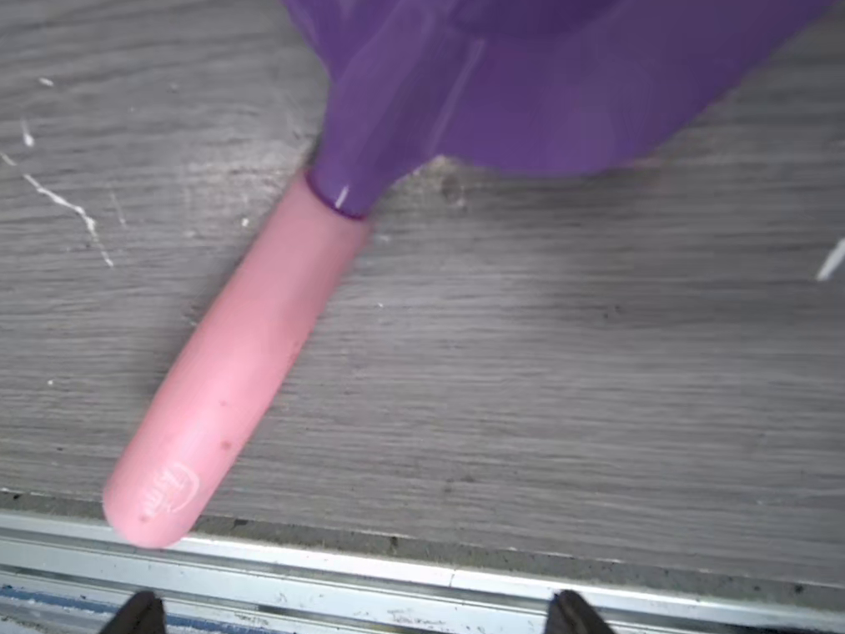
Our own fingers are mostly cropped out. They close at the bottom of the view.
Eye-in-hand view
**Question:** Would the tool's pointing direction hit within 0.023 meters of the pink handle? Yes or no?
**Answer:** no

**Question:** What is the depth gap between the gripper fingertips and the pink handle, along the approach direction only? Report lengths in metres.
**Answer:** 0.032

